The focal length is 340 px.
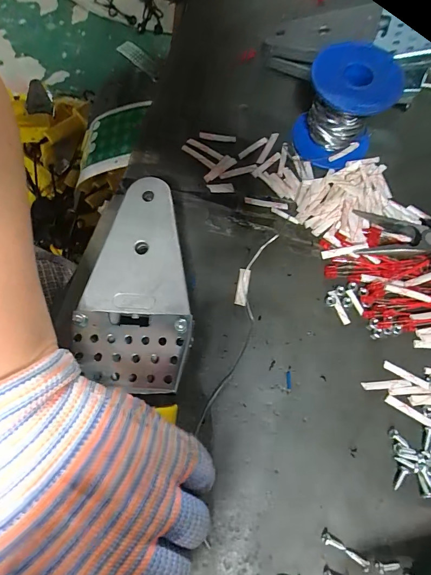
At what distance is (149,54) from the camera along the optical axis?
4.583 feet

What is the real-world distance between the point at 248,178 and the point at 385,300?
14.2 centimetres

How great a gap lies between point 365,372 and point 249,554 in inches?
5.16

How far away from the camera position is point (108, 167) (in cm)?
29.4

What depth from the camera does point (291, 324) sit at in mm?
239

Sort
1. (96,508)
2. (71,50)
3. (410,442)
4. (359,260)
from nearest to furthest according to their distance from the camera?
(96,508) < (410,442) < (359,260) < (71,50)

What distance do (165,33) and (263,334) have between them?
173.3 cm

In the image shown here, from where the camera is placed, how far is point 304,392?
0.740 ft

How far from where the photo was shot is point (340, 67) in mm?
243

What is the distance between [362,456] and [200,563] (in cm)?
11.5

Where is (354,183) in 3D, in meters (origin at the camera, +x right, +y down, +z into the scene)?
(0.112, -0.083, 0.272)

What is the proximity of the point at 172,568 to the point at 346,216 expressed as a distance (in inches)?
9.43

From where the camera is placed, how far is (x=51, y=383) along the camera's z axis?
5.47 inches

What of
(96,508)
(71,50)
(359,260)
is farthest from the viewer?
(71,50)

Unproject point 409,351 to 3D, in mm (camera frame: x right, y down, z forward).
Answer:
(134, 44, 235)

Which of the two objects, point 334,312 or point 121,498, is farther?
point 334,312

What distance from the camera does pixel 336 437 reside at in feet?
0.71

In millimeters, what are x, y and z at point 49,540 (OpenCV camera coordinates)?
(-61, 92, 125)

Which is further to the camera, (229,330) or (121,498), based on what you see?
(229,330)

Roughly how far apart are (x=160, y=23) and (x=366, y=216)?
1695 mm

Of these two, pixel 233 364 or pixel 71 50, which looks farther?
pixel 71 50

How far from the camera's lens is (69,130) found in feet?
2.90

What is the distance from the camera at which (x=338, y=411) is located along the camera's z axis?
0.22m
